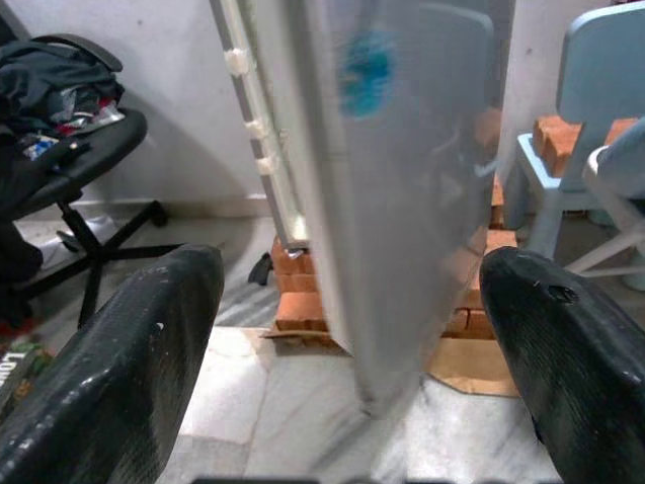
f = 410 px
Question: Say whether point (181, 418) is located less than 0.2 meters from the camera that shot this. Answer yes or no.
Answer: yes

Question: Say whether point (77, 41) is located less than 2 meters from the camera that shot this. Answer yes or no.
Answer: yes

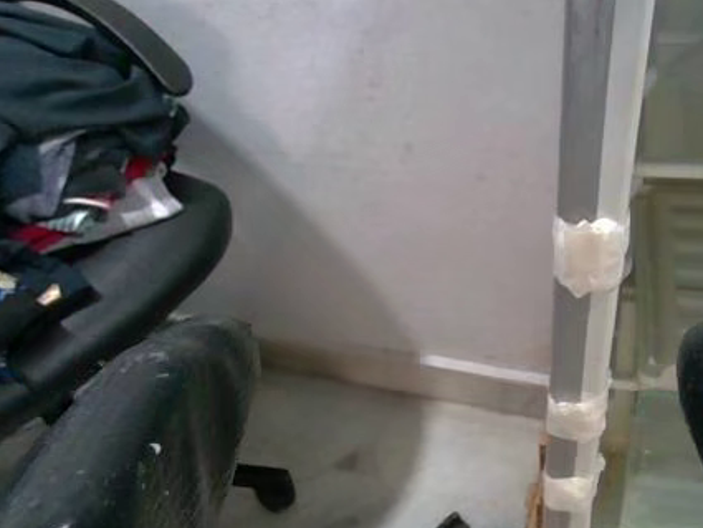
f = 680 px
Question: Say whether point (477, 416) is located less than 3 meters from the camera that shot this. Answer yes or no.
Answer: yes

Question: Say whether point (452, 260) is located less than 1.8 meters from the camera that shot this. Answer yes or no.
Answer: yes

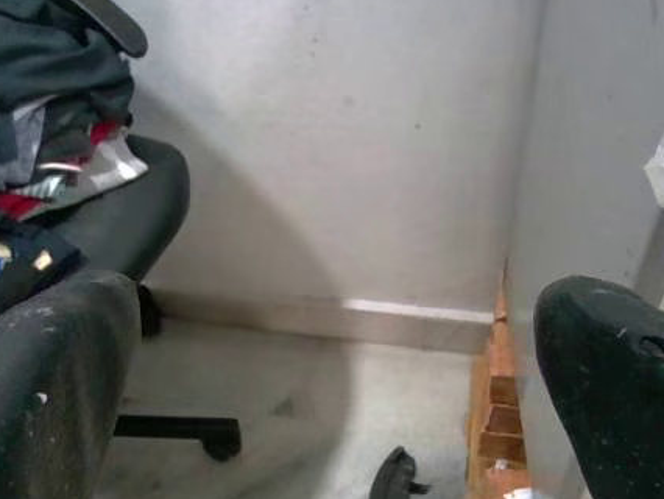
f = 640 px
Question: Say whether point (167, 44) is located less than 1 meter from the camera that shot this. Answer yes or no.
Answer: yes

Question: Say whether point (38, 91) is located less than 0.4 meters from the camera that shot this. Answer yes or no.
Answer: no

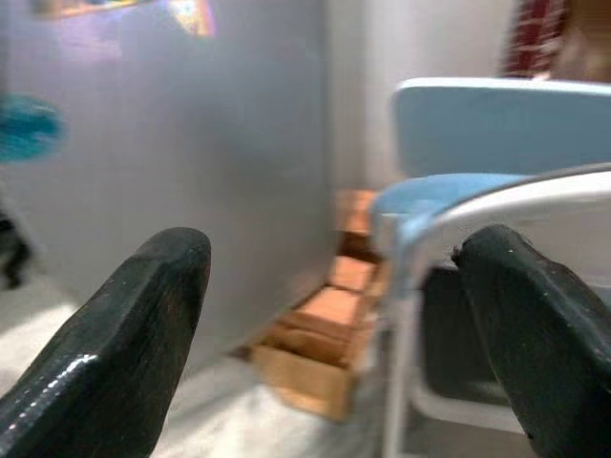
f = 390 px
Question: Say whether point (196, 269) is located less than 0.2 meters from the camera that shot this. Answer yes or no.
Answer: yes

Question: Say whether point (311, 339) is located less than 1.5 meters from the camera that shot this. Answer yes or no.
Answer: yes

